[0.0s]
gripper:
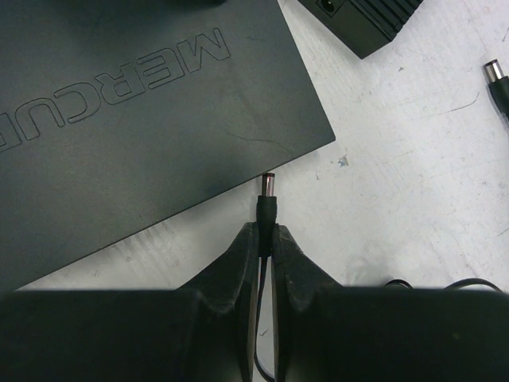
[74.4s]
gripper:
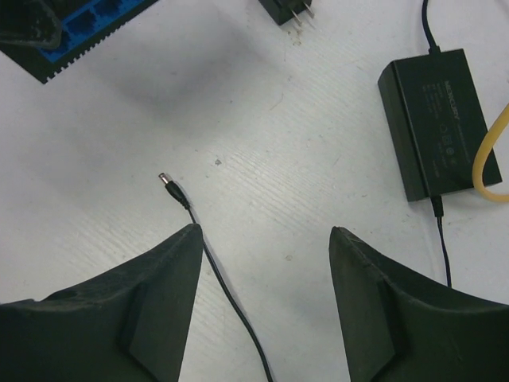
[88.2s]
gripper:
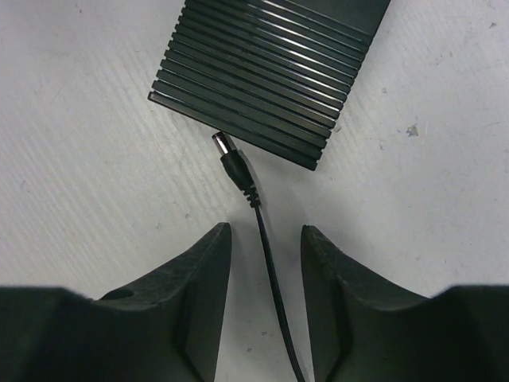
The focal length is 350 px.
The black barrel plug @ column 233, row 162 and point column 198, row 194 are 23 mm apart.
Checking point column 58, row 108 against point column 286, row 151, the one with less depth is point column 286, row 151.
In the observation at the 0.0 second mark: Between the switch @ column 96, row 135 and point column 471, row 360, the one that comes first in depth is point column 471, row 360.
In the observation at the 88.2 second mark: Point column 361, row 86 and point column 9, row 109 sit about 156 mm from each other.
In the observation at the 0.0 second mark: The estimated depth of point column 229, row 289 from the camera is 80 mm.
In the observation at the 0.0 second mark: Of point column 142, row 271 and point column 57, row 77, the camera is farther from point column 142, row 271.
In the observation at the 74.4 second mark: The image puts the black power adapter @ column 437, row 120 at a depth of 241 mm.
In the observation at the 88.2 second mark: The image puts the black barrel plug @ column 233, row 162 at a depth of 144 mm.
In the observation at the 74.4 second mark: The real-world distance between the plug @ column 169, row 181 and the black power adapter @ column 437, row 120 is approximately 207 mm.
